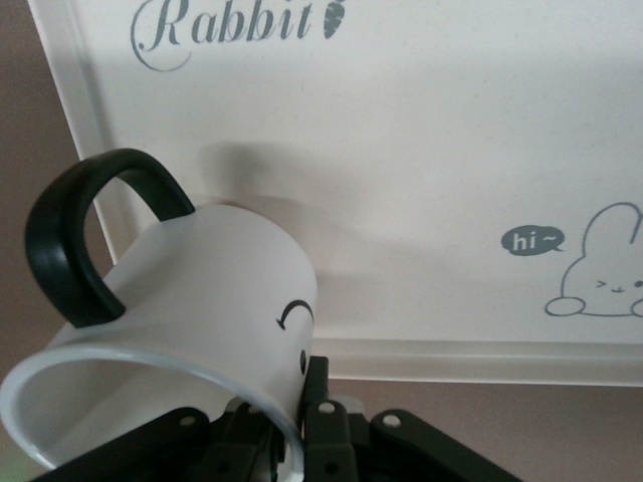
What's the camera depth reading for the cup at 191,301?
11.8 cm.
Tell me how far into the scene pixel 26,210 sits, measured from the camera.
19.7 cm.
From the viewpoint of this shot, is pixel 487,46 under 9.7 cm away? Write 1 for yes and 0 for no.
0
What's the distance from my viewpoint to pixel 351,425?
11.6 cm.
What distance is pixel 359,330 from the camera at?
21.2 cm.
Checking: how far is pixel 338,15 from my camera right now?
14.5 cm.
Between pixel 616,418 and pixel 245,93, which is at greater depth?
Pixel 616,418.
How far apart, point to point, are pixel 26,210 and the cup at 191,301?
14.1 cm.
